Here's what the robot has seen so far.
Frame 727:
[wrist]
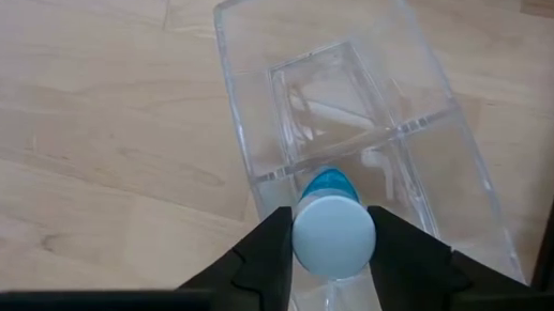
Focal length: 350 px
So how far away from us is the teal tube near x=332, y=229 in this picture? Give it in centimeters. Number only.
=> 8.8
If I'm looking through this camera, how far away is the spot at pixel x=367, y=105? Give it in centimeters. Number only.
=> 16.5
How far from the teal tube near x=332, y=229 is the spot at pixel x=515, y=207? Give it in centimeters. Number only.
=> 12.6
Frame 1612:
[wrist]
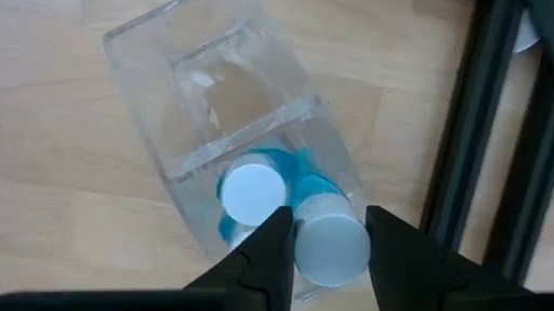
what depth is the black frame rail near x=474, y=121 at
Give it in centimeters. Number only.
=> 20.4
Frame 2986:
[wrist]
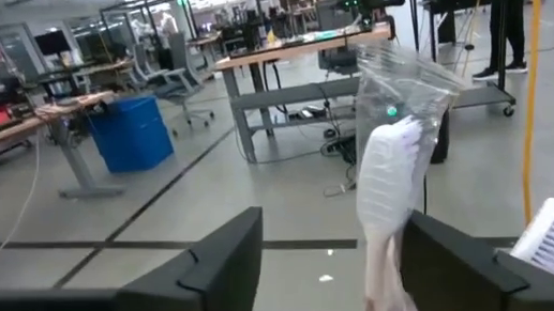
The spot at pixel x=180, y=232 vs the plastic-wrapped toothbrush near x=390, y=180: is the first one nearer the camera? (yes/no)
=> No.
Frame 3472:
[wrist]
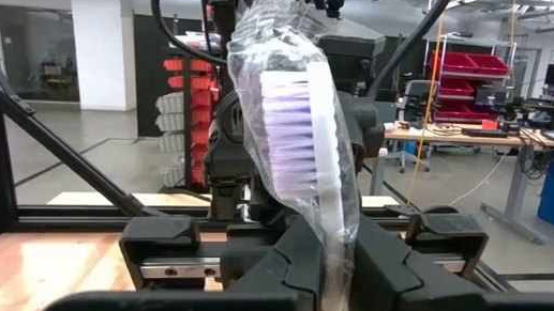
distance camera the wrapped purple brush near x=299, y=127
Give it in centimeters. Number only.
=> 8.6
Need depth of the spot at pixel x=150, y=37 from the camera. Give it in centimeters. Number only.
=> 412.4
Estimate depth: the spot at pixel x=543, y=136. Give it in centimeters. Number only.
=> 243.3
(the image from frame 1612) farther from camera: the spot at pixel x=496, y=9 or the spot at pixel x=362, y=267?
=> spot at pixel x=496, y=9
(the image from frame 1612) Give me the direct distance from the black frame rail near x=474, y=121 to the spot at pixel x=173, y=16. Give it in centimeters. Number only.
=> 18.7
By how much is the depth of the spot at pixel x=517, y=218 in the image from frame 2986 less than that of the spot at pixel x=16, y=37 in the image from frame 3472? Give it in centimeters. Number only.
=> 352.1
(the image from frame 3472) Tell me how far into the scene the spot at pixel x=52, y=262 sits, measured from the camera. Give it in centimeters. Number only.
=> 50.7
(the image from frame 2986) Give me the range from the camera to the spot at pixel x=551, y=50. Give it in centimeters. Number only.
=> 366.0
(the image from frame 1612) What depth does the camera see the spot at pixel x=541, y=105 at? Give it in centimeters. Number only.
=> 21.0
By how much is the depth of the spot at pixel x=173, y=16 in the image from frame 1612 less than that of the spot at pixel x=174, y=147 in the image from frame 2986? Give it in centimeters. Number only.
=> 341.7
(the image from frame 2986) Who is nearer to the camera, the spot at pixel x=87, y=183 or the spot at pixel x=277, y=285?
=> spot at pixel x=277, y=285
